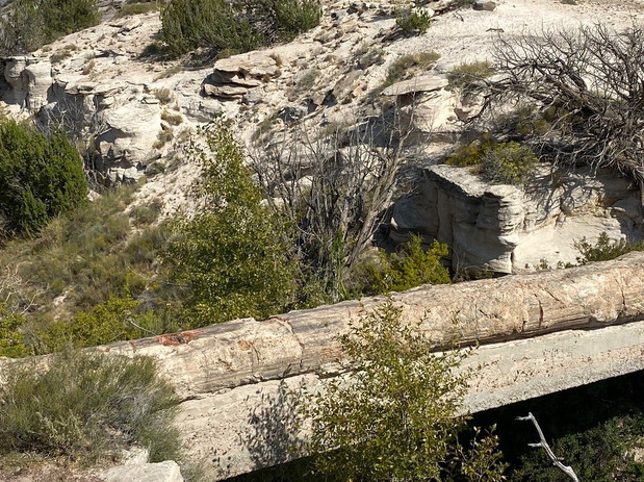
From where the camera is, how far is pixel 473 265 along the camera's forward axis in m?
13.7

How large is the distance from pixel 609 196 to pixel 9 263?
1284cm

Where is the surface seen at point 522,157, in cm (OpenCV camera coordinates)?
(355, -147, 1353)

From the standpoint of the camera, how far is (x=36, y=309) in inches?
626

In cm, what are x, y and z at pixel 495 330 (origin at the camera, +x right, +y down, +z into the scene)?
(175, 90, 767)

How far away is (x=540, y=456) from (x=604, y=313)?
226 centimetres

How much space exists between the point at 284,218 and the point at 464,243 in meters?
3.38

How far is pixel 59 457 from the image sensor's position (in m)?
5.65

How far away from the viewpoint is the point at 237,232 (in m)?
10.0

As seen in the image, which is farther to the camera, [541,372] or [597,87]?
[597,87]

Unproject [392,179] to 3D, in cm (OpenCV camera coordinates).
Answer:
(134, -115, 1457)

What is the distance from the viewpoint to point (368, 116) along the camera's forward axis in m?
17.3

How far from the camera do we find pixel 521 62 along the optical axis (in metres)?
14.8

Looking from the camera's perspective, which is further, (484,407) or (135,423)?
(484,407)

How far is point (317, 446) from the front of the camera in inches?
272

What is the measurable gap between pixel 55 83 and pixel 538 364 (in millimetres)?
20144

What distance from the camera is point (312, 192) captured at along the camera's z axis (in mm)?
14001

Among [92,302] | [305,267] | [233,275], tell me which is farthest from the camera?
[92,302]

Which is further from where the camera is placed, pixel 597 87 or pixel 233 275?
pixel 597 87

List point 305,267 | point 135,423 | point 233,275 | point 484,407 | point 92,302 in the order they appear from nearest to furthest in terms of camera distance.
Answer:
1. point 135,423
2. point 484,407
3. point 233,275
4. point 305,267
5. point 92,302

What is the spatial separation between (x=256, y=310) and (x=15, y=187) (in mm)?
11901

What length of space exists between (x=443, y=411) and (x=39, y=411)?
10.6 feet

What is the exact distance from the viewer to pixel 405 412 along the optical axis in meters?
6.50
